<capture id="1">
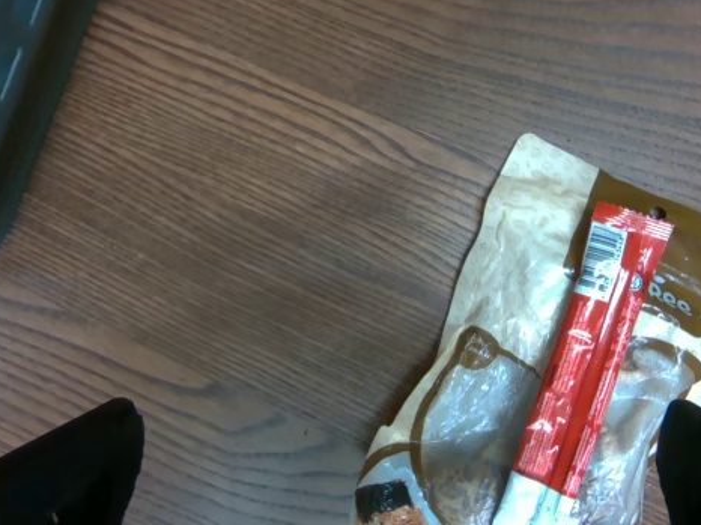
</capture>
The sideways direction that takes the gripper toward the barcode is right.
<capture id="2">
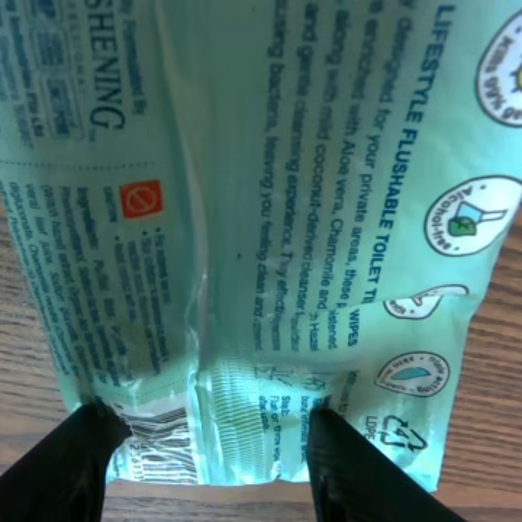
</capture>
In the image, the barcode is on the left.
